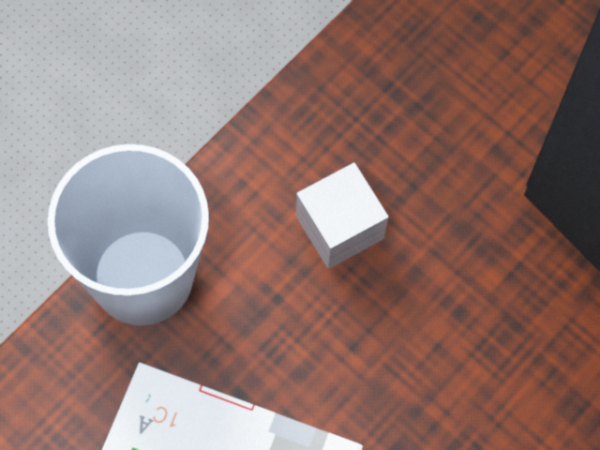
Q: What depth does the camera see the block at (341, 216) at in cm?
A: Around 88.1 cm
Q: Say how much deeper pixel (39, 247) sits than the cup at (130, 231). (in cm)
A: Around 95.1 cm
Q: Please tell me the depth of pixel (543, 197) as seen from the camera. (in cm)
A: Around 90.6 cm
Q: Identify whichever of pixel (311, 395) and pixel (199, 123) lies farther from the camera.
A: Pixel (199, 123)
